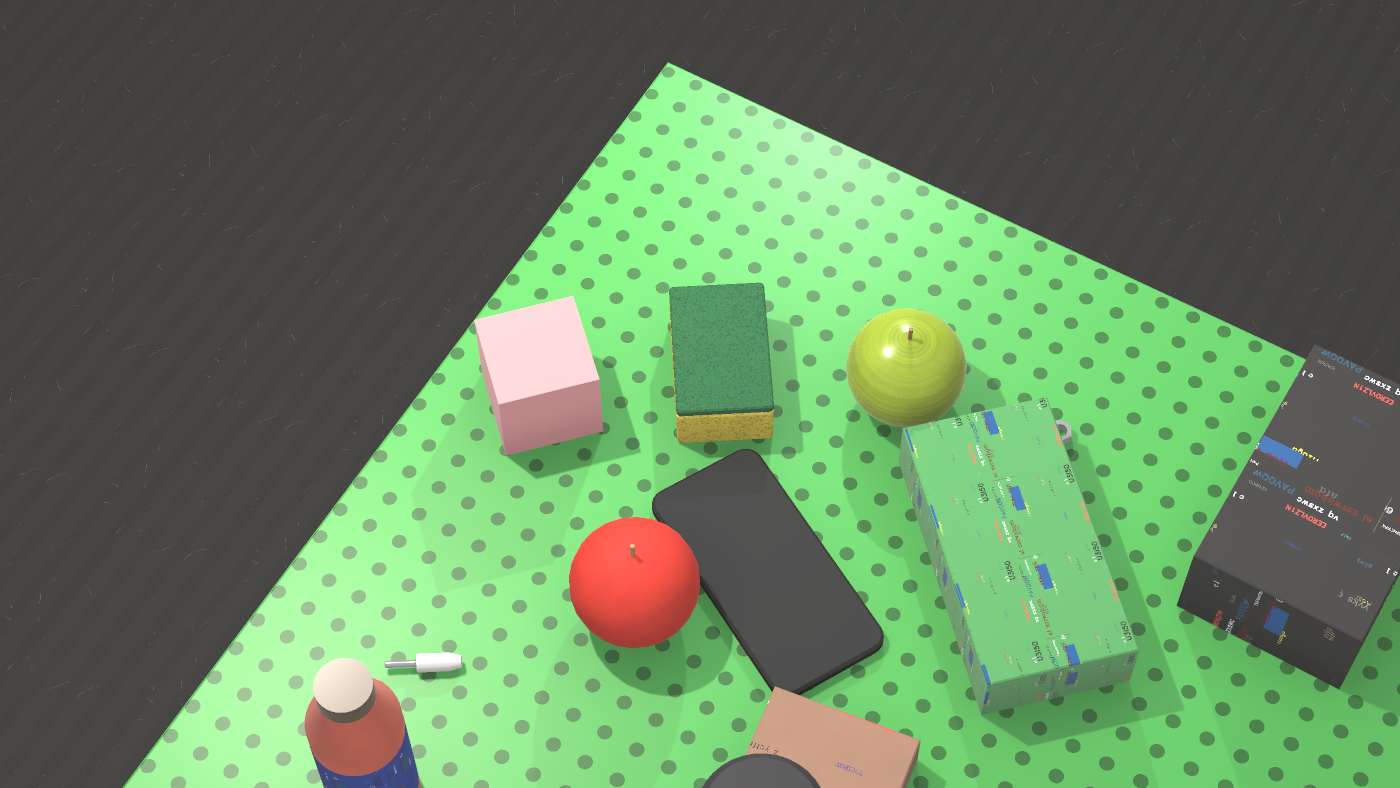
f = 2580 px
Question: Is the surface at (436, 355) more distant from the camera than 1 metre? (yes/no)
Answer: yes

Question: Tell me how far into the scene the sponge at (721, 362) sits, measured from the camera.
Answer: ~1.51 metres

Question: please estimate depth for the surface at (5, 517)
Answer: ~2.26 metres

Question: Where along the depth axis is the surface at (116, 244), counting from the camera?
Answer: ~2.41 metres

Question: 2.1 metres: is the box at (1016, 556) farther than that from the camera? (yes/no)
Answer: no

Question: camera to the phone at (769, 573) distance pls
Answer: ~1.47 metres

